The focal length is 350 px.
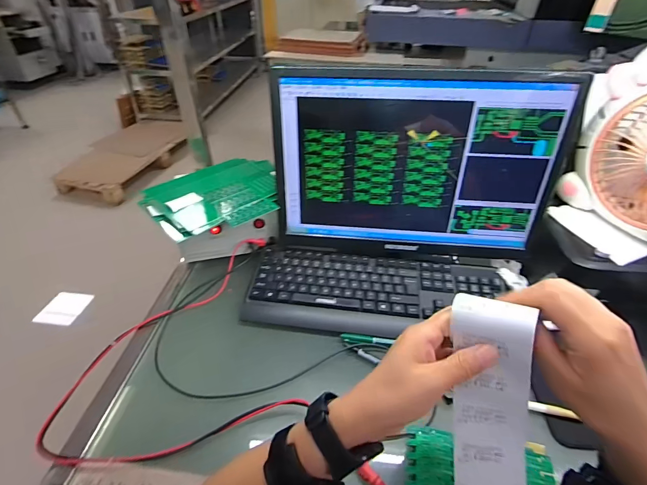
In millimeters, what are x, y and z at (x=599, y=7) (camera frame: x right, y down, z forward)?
(1414, -1207, 1811)

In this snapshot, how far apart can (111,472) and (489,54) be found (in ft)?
8.367

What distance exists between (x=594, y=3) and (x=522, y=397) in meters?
2.387

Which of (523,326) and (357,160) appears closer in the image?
(523,326)

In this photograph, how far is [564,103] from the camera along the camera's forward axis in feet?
1.578

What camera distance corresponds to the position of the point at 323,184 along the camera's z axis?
1.937 feet

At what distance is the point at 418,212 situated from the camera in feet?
1.993

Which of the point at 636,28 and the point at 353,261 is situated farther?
the point at 636,28

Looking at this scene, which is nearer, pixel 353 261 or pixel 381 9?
pixel 353 261

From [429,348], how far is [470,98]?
1.248ft

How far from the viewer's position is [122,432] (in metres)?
0.452

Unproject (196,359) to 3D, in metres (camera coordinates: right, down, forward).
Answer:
(-0.191, 0.176, 0.534)

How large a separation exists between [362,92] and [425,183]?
17.3cm

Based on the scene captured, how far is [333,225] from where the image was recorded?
2.073 feet

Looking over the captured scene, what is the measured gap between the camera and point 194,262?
27.58 inches

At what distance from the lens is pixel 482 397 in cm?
29.4

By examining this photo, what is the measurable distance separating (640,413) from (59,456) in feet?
1.917

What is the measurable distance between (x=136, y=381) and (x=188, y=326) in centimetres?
10.1

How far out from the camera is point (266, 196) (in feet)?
2.038

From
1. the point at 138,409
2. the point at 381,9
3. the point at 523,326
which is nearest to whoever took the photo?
the point at 523,326

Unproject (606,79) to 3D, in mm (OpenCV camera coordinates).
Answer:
(435, -250, 542)

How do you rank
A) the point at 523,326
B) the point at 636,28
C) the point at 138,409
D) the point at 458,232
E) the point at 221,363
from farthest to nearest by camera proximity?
1. the point at 636,28
2. the point at 458,232
3. the point at 221,363
4. the point at 138,409
5. the point at 523,326

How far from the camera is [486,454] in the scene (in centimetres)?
30.5
